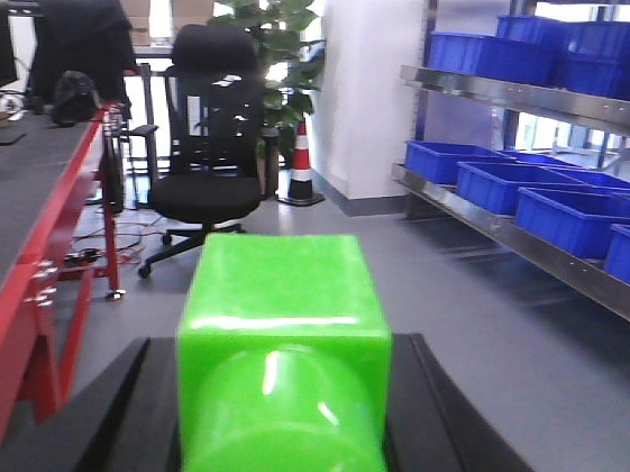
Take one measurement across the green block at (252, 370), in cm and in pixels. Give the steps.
Physical size: about 3.3 cm
Endpoints: (177, 370), (389, 370)
Size in pixels = 389 - 177 = 212 px
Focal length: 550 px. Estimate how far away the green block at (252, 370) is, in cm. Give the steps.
Distance from the camera = focal length * physical size / size in pixels = 550 * 3.3 / 212 = 8.6 cm
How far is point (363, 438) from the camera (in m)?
0.078
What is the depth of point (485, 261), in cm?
256.2
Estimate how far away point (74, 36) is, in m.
2.213
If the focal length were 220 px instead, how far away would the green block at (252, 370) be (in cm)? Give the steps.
Distance from the camera = focal length * physical size / size in pixels = 220 * 3.3 / 212 = 3.4 cm
